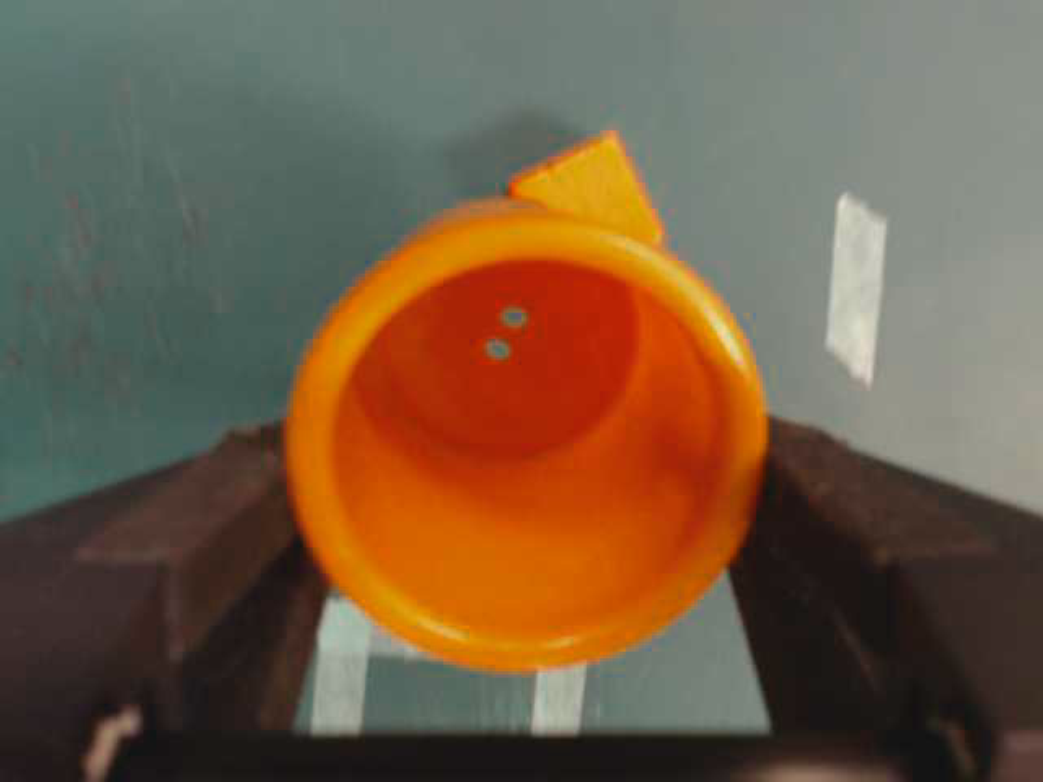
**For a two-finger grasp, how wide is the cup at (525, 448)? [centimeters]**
approx. 5.6 cm

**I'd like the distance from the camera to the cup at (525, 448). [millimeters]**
approx. 169 mm

